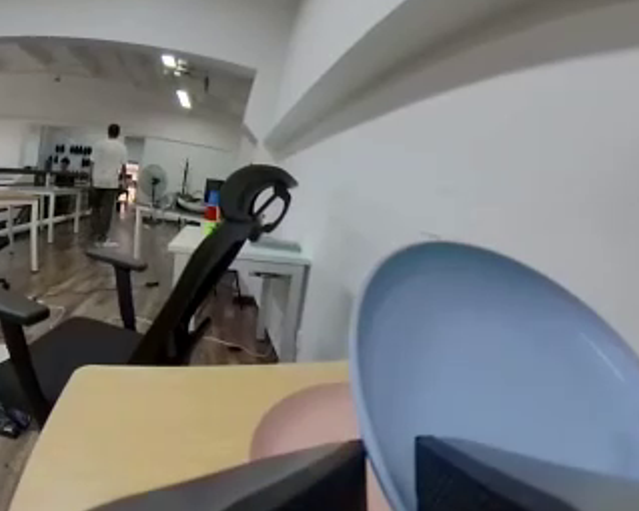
Find the real distance, not the image one, between the point at (x=579, y=259) and the point at (x=441, y=387). 13.4 inches
how far away is the point at (x=187, y=197) from the camera in this shot 126.2 inches
So which is further, the point at (x=441, y=387) or the point at (x=587, y=75)? The point at (x=587, y=75)
Tell me: the point at (x=267, y=305) or the point at (x=579, y=259), which is nearer the camera? The point at (x=579, y=259)
distance from camera to the point at (x=121, y=469)? 9.0 inches
Give me the depth of the point at (x=199, y=351). 74.5 inches
